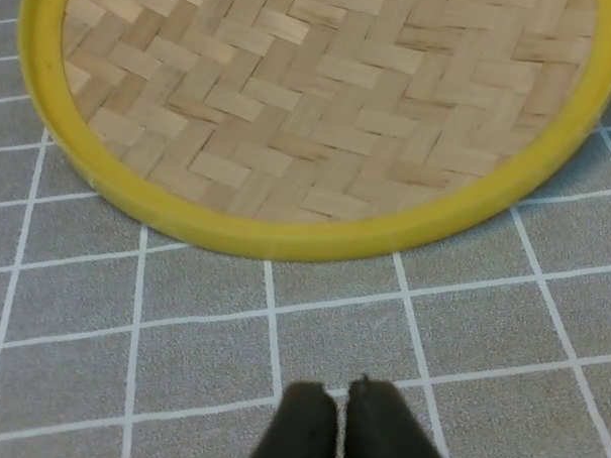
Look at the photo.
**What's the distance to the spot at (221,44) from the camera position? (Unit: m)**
0.407 m

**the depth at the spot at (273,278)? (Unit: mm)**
328 mm

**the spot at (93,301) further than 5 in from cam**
yep

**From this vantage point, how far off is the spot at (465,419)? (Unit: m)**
0.276 m

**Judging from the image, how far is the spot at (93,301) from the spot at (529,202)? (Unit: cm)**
16.6 cm

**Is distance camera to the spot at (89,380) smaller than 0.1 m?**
nope

